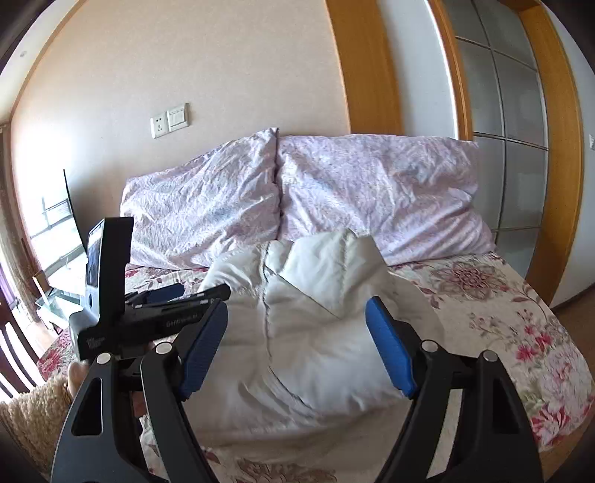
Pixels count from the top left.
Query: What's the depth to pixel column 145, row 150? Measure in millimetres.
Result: 689 mm
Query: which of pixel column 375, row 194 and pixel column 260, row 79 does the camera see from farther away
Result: pixel column 260, row 79
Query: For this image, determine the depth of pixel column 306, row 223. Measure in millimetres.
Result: 538 mm
